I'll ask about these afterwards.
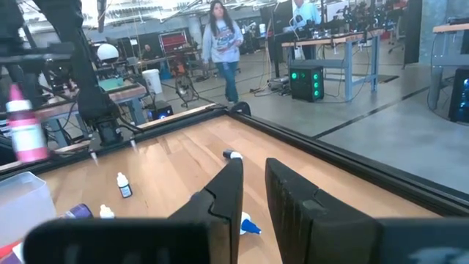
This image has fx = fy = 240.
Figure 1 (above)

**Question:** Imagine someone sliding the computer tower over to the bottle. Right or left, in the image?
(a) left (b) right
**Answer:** a

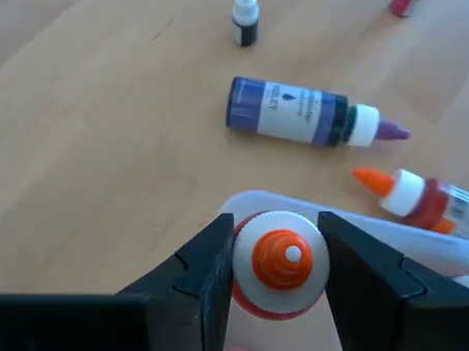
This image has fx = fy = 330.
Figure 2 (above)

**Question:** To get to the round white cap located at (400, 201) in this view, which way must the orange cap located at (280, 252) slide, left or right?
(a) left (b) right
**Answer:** b

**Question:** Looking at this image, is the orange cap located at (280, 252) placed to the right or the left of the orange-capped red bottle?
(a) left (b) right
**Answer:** a

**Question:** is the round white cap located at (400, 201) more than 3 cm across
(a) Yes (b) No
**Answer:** b

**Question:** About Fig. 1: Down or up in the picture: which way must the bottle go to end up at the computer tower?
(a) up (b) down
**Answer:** a

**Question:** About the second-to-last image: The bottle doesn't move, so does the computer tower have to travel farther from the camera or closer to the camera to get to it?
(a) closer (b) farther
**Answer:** a

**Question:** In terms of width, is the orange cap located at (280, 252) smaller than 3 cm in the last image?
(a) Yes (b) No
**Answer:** a

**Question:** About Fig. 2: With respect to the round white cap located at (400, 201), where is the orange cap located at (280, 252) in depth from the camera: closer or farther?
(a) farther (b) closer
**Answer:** b

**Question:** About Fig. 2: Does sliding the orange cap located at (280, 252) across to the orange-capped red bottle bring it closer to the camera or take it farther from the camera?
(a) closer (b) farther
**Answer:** b

